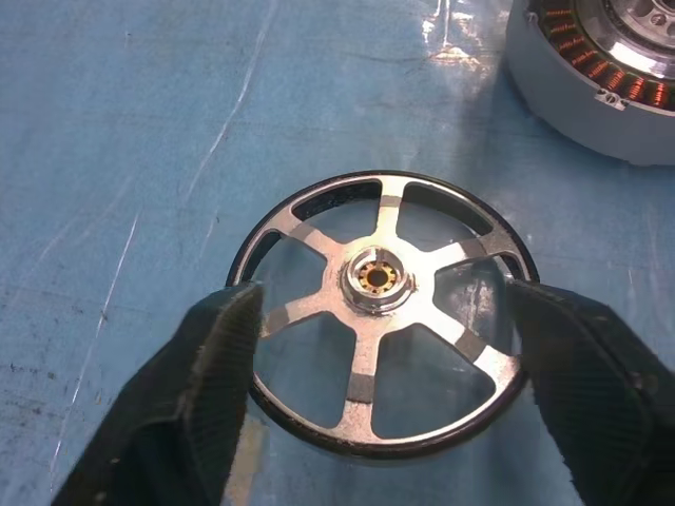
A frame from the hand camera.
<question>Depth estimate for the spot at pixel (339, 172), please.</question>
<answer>roughly 15.0 centimeters</answer>
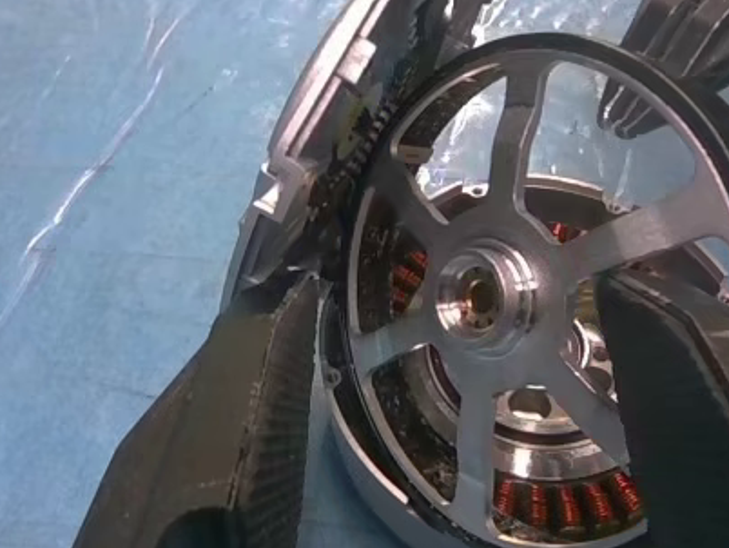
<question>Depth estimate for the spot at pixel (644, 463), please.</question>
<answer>roughly 8.9 centimeters</answer>
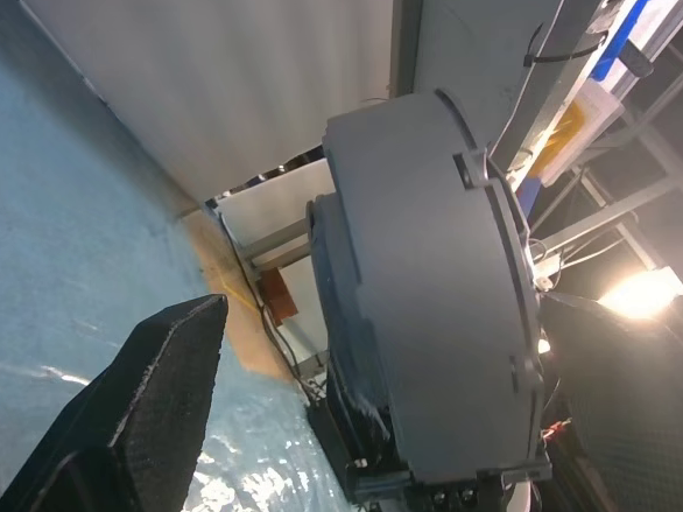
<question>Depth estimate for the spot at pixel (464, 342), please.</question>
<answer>roughly 8.6 centimeters</answer>
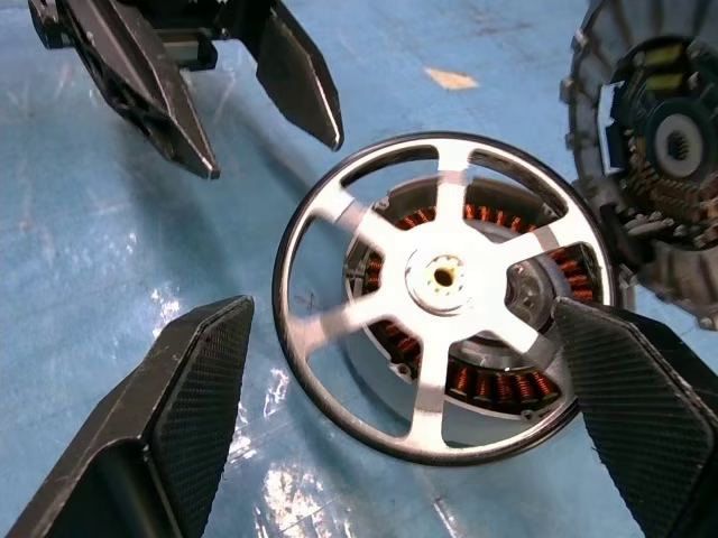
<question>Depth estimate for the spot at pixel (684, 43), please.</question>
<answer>roughly 9.3 centimeters</answer>
